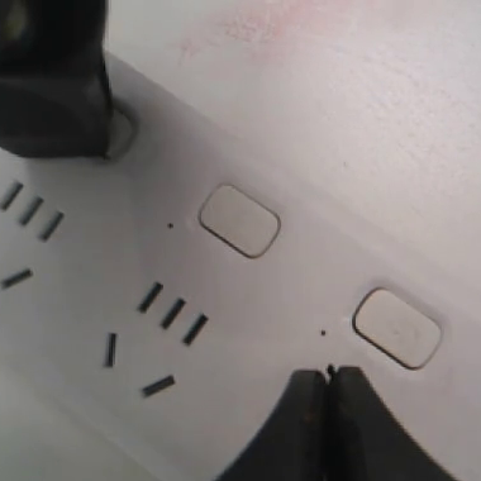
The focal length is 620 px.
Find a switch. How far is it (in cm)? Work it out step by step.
Position in the image: (396, 328)
Edge pixels: (361, 302), (433, 354)
Apparent size = √((433 - 361)² + (354 - 302)²) = 89 px
Actual size ≈ 2.1 cm
Depth = focal length × actual size / apparent size = 620 × 2.1 / 89 = 14.6 cm
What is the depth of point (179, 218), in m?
0.16
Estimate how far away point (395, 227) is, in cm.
15.8
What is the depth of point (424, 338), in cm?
14.8
